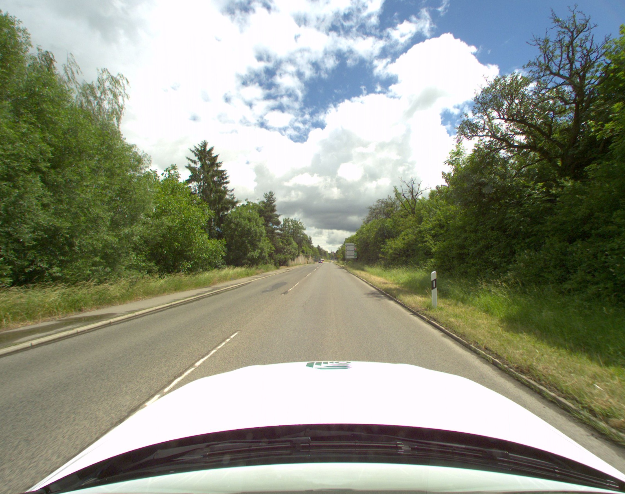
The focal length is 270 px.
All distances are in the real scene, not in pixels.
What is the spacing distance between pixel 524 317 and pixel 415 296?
3.77 metres

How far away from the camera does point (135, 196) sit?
12407 millimetres

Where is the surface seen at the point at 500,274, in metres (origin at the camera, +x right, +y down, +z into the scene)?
(6.80, 0.98, 9.50)

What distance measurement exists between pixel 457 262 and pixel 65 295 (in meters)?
15.8

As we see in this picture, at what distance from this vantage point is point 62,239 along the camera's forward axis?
32.5ft

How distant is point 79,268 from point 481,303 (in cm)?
1366

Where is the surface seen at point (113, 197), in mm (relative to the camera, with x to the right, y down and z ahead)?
(-9119, -2228, 13167)

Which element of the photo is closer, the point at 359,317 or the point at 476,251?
the point at 359,317

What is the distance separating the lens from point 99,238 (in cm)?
1052

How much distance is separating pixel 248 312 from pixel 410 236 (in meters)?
21.8

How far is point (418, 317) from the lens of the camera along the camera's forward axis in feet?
22.9

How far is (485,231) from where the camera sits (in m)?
11.1

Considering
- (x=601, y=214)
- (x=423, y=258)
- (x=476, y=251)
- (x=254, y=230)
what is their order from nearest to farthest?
(x=601, y=214) < (x=476, y=251) < (x=423, y=258) < (x=254, y=230)

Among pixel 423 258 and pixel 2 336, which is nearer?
pixel 2 336

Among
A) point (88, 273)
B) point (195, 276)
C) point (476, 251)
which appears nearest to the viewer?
point (88, 273)

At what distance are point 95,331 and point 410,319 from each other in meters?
8.08

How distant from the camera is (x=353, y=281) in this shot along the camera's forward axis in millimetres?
17899

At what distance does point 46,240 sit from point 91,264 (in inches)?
58.0

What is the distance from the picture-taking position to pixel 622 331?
14.7 feet

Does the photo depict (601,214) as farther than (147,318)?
No

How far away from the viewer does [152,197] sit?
480 inches

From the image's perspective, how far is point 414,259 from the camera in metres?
22.6

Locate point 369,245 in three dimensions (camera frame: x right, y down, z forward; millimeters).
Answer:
(8767, -240, 41434)
